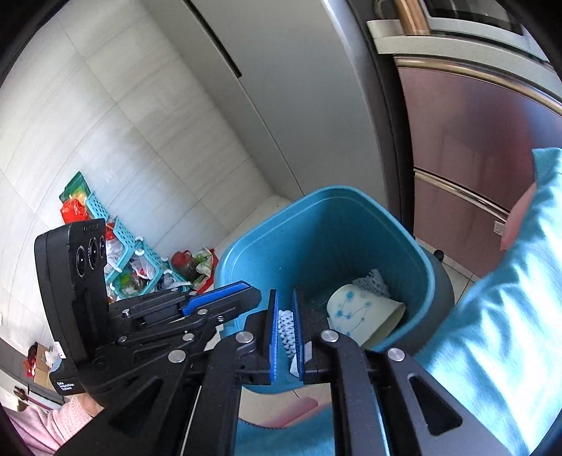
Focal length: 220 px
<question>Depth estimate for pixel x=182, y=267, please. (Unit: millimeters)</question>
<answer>1220 mm</answer>
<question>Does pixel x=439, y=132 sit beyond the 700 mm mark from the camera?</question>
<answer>No</answer>
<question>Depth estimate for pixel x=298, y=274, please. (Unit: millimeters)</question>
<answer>328 mm</answer>
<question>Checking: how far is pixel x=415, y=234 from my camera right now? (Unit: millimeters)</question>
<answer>701 mm</answer>
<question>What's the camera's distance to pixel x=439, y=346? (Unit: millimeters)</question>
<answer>78 mm</answer>
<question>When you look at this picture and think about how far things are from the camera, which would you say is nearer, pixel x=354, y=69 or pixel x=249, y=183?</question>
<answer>Pixel x=354, y=69</answer>
